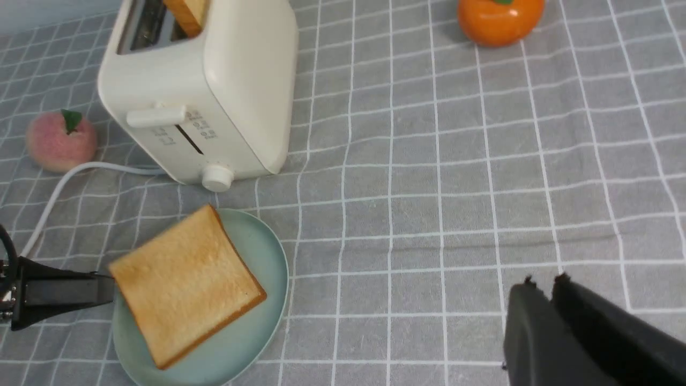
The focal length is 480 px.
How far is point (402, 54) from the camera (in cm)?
57.2
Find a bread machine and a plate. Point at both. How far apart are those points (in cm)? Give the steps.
Bread machine: pixel (196, 93), depth ≈ 40.8 cm
Plate: pixel (222, 357), depth ≈ 44.6 cm
Gap across the image ≈ 23.4 cm
Depth gap = 44.6 − 40.8 = 3.8 cm
Distance = √(gap across the image² + depth gap²) = √(23.4² + 3.8²) = 23.7 cm
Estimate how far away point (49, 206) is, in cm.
60.4
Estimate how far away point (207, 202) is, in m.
0.54
